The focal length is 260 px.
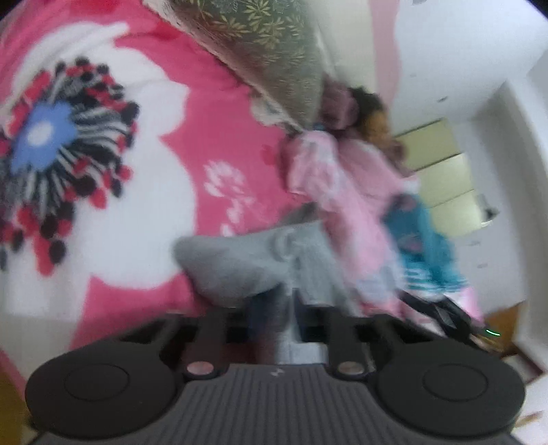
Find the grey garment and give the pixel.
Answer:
(240, 264)

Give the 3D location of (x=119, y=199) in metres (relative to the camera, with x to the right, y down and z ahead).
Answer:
(-0.080, -0.018, 0.111)

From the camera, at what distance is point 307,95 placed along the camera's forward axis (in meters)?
0.455

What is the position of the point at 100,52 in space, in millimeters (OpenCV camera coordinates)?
(-124, -128, 113)

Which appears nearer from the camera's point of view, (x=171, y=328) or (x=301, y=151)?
(x=171, y=328)

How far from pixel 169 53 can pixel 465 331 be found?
0.496 meters

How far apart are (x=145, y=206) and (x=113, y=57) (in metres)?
0.121

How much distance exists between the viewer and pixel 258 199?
0.950 feet

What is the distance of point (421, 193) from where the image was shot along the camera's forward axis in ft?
6.353

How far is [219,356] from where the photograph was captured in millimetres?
66

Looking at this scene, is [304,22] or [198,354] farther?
[304,22]

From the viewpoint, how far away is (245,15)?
23.0cm

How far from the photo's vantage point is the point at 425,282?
766 millimetres

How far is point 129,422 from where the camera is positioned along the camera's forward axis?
0.121ft

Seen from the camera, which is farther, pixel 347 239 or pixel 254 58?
pixel 347 239

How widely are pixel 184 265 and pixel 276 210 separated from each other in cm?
21.6

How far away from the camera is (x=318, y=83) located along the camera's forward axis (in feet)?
1.501

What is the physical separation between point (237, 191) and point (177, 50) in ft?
0.579
